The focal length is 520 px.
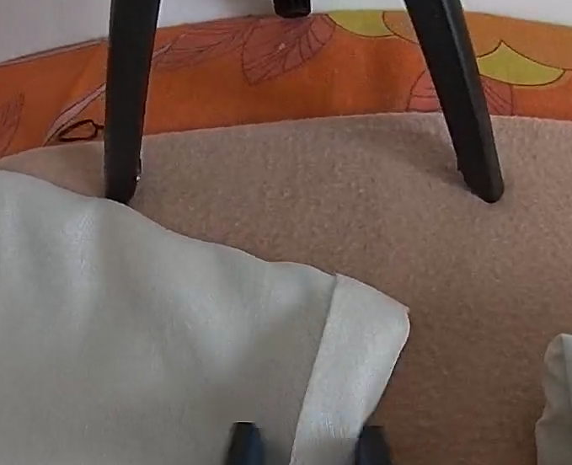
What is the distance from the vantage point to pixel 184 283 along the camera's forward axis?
0.141 m

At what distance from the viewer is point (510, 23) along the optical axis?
0.229m

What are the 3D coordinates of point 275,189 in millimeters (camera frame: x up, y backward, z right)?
(14, -170, -3)

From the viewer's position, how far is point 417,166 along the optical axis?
170 millimetres

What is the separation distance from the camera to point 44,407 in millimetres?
133

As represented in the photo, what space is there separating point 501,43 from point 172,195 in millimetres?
164

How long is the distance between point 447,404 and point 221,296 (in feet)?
0.214

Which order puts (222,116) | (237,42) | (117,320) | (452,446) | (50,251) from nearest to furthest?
1. (452,446)
2. (117,320)
3. (50,251)
4. (222,116)
5. (237,42)

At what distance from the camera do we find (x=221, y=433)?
0.117 metres

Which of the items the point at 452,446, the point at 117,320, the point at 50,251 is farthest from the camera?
the point at 50,251

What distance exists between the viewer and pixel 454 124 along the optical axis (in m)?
0.146

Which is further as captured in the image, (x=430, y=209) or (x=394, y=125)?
(x=394, y=125)

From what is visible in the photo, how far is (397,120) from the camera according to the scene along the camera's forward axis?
18.4cm

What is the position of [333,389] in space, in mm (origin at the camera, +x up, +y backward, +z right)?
(-36, -116, 11)

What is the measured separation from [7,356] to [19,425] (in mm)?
25

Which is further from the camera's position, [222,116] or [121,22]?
[222,116]

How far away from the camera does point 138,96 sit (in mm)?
148

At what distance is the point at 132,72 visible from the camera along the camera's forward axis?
142mm

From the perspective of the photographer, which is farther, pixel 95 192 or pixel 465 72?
pixel 95 192

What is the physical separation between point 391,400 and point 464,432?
0.021m

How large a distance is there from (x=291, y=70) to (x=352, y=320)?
12.7 cm

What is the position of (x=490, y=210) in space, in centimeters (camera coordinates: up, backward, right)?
(0.9, -15.7, 6.5)

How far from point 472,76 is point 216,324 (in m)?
0.098
